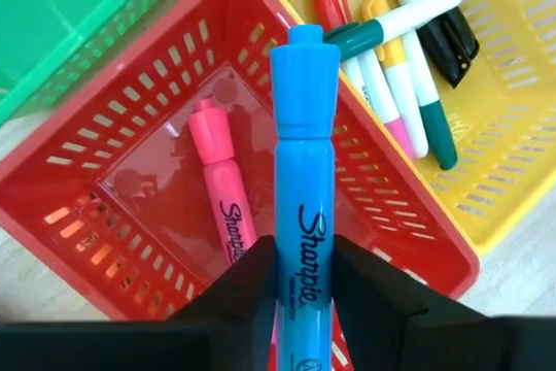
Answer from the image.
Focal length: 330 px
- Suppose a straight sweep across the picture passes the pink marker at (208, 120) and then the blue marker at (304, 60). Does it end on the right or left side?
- right
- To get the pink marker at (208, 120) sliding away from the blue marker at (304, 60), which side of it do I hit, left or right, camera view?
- right
